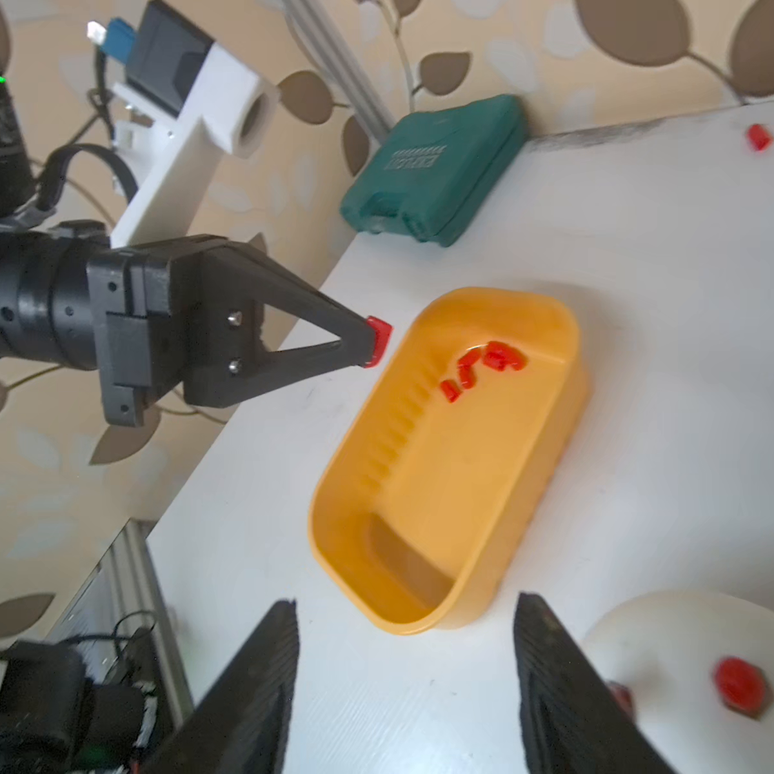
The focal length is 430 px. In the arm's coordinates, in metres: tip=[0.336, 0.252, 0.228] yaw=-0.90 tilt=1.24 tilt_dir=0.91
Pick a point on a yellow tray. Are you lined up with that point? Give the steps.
Yellow tray: pixel (438, 474)
Where the gripper would land if lowered straight down: (632, 714)
Gap right in the image: about -0.108 m
Gap up in the image: about 0.165 m
Image right, in the arm's axes = (cos(yaw), sin(yaw)) = (cos(-0.90), sin(-0.90)) = (0.622, -0.783)
Image up, in the arm's axes = (-sin(yaw), cos(yaw)) = (0.783, 0.622)
Move = gap right * image right + gap up * image up = -0.108 * (0.622, -0.783) + 0.165 * (0.783, 0.622) = (0.062, 0.187) m
New position = tip + move = (0.336, 0.252) + (0.062, 0.187) = (0.398, 0.439) m
Distance to move = sqrt(0.062^2 + 0.187^2) = 0.197 m
Lined up (within 0.02 m)? 0.197 >= 0.02, so no
